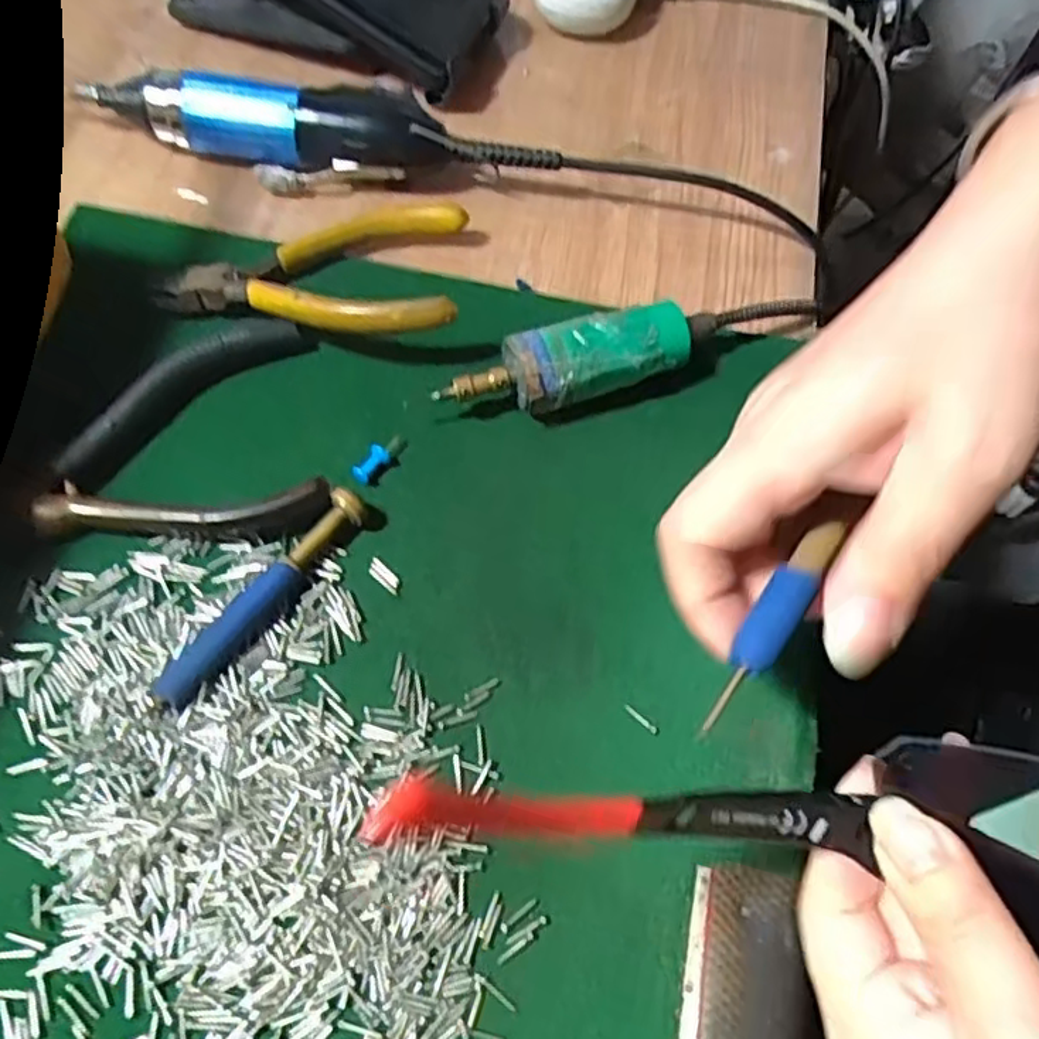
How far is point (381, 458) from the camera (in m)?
0.291
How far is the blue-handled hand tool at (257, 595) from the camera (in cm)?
26.4
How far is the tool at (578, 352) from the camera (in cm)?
30.2
